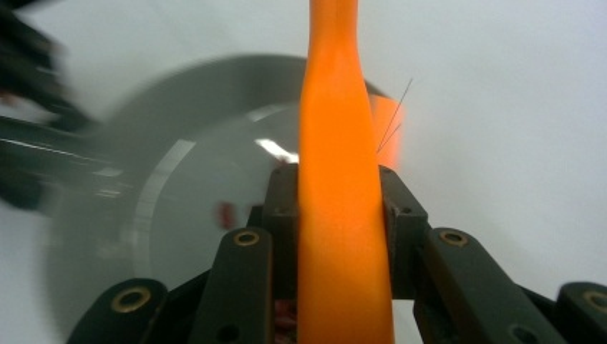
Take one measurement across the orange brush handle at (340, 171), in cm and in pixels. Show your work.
Physical span: about 2.2 cm
Edges: (299, 171), (377, 171)
Span in the image = 377 - 299 = 78 px
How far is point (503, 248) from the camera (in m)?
0.141
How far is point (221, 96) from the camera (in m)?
0.184
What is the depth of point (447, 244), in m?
0.069
